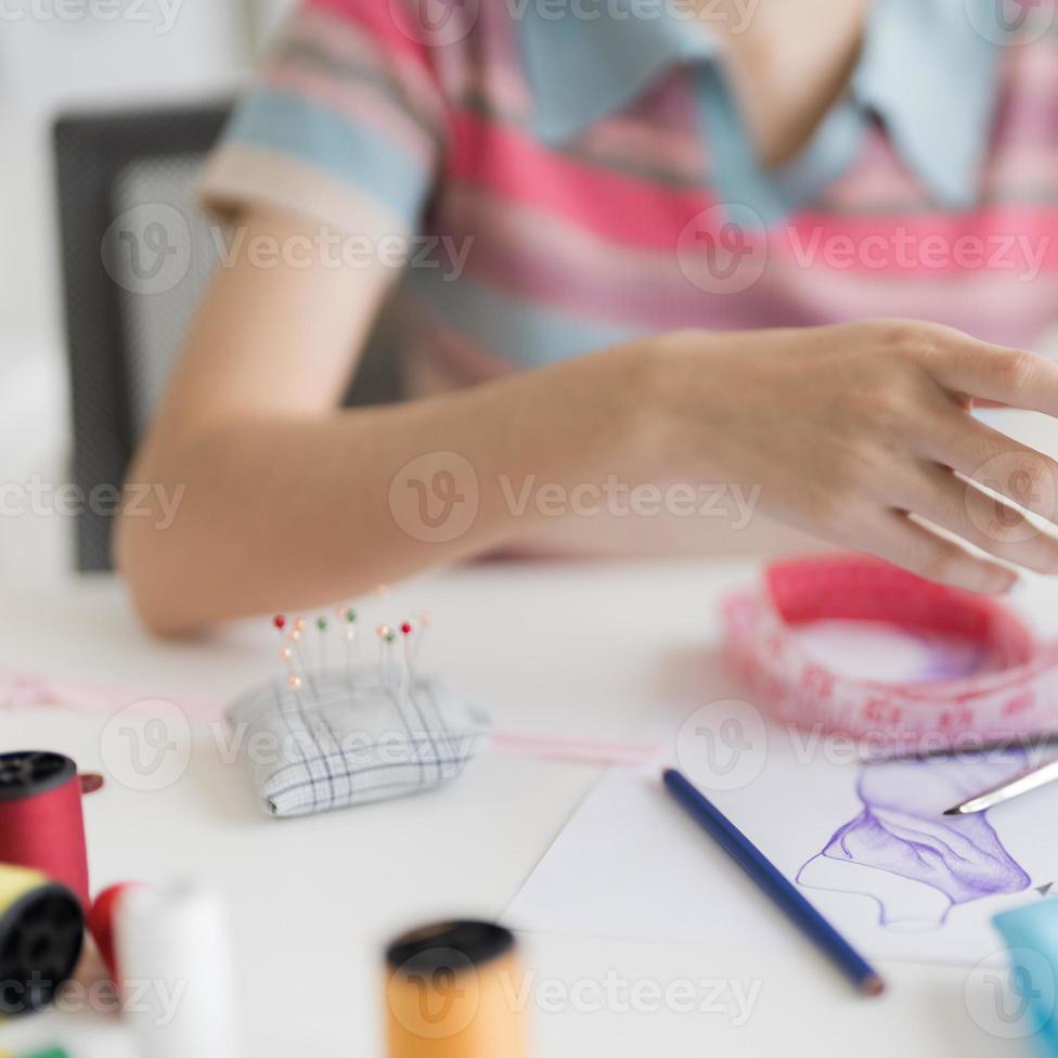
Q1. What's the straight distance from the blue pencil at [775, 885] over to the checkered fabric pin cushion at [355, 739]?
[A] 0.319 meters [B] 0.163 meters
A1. B

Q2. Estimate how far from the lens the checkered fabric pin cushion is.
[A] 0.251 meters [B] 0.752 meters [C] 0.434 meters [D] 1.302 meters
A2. B

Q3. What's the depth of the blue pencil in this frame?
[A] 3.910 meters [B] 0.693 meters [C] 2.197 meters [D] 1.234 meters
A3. B

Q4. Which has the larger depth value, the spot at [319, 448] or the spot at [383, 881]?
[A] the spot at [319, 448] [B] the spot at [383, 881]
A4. A

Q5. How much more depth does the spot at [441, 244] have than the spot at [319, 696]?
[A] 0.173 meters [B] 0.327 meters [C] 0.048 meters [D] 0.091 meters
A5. B

